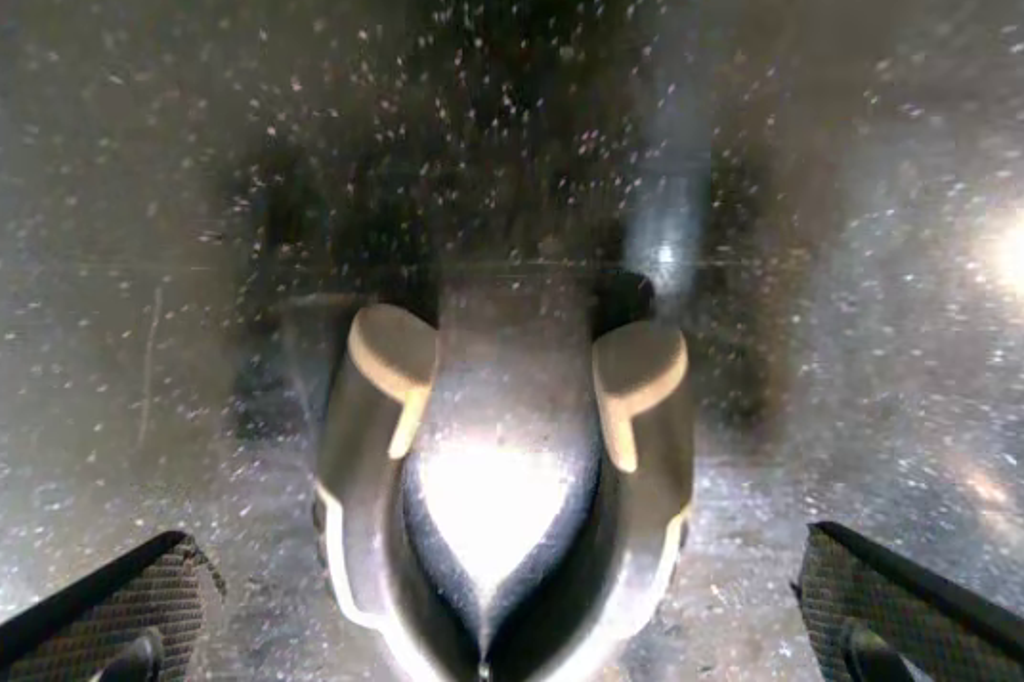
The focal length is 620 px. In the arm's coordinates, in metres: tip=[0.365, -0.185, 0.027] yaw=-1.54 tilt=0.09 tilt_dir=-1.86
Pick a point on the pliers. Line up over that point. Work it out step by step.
Pliers: at (593, 604)
Where the gripper would land: (482, 494)
Error right in the picture ≈ 0.018 m
Error up in the picture ≈ -0.012 m
Picture right, in the arm's axes = (cos(yaw), sin(yaw)) = (cos(-1.54), sin(-1.54)) = (0.031, -1.000)
Picture up, in the arm's axes = (-sin(yaw), cos(yaw)) = (1.000, 0.031)
Move = error right · picture right + error up · picture up = 0.018 · (0.031, -1.000) + (-0.012) · (1.000, 0.031) = (-0.011, -0.018) m
New position = tip + move = (0.365, -0.185) + (-0.011, -0.018) = (0.354, -0.203) m
Distance to move = √((-0.011)² + (-0.018)²) = 0.021 m
Already lined up (within 0.02 m)? 0.021 ≥ 0.02, so no
